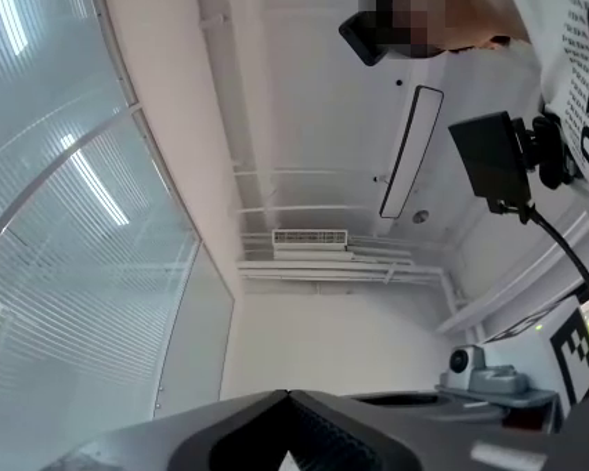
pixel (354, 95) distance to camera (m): 1.59
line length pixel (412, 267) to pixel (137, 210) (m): 2.94
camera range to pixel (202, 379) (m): 1.41
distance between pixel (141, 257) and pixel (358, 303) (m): 2.63
